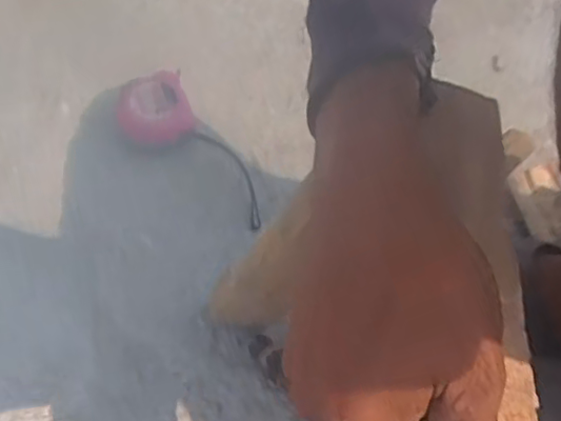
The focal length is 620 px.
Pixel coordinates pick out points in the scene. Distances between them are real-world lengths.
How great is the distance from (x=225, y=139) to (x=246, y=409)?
30.0 cm

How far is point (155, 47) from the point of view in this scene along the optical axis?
849 mm

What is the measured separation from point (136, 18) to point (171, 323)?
0.447 meters

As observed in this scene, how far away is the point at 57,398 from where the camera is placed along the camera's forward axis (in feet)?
1.655

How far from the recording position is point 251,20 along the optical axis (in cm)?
80.8

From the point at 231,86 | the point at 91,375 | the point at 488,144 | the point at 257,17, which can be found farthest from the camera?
the point at 257,17

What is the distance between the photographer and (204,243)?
616 millimetres

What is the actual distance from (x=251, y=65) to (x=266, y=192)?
0.174 metres

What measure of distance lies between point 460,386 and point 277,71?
23.77 inches

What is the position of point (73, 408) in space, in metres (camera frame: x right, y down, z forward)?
(-0.177, 0.169, 0.502)

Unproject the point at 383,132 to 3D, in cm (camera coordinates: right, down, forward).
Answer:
(4.3, -3.3, 27.5)

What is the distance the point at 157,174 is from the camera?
645 mm

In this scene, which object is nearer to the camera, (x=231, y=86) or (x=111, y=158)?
(x=111, y=158)

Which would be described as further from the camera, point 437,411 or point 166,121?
point 166,121

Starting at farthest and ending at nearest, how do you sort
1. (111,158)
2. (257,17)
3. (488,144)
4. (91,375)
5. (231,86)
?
(257,17) > (231,86) > (111,158) > (91,375) > (488,144)

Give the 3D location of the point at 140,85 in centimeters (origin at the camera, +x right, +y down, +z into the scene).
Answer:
(-15.4, -13.6, 68.0)

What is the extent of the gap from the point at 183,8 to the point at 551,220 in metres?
0.520

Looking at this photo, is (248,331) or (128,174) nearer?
(248,331)

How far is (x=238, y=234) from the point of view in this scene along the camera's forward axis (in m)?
0.624

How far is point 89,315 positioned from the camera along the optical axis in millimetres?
546

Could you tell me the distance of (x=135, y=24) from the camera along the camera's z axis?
82.1 cm

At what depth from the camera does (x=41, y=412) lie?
0.499m

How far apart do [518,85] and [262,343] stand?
1.642ft
